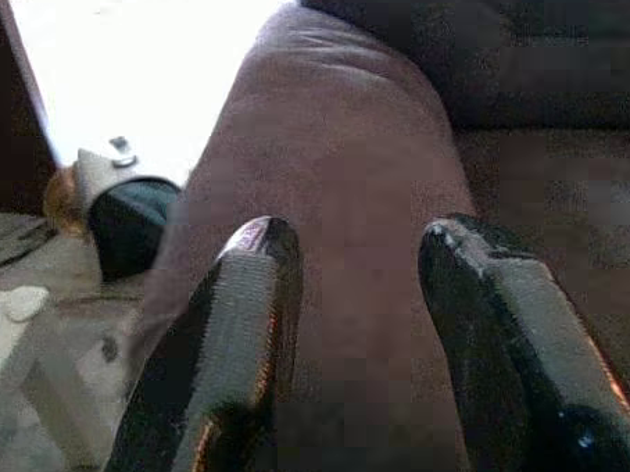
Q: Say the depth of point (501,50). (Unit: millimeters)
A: The depth is 660 millimeters.
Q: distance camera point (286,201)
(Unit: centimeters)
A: Maybe 39.0 centimeters.
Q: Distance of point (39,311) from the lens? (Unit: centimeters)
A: 59.7 centimeters or so.
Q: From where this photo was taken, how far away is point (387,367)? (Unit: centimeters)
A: Its depth is about 31.8 centimeters.
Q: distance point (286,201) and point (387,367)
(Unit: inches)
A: Best guess: 5.3 inches.
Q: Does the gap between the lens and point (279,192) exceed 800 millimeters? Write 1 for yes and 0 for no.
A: 0
